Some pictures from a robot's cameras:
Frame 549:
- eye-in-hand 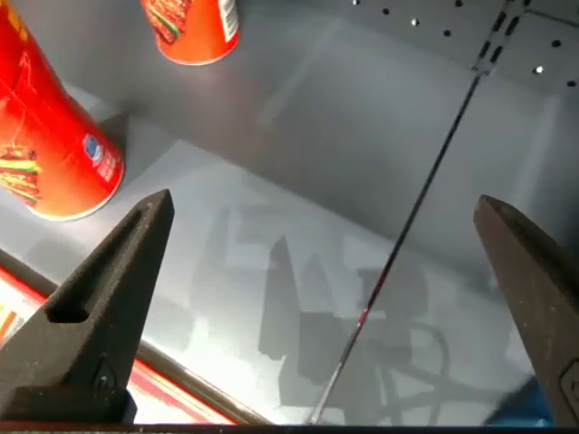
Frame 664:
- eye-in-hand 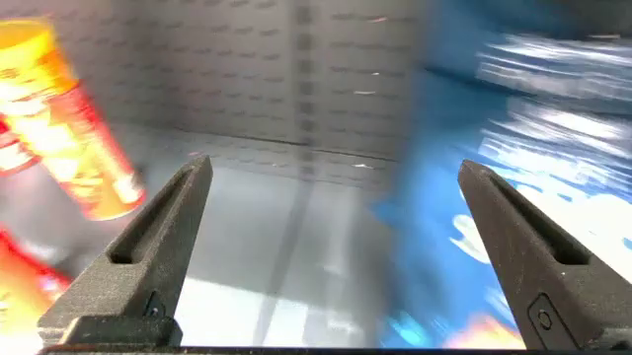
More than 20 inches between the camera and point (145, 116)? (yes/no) no
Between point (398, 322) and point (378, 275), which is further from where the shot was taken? point (378, 275)
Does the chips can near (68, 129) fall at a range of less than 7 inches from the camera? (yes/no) no
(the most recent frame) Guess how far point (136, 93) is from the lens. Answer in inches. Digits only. 15.8
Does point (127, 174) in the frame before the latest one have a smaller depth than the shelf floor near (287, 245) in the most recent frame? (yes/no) yes
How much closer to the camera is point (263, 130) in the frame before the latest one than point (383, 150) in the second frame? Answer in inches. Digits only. 3.8
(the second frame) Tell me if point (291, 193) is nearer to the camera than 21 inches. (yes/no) yes
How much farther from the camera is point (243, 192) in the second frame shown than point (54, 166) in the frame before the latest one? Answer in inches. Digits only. 8.3
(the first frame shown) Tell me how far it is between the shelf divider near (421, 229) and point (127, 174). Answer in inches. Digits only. 7.8
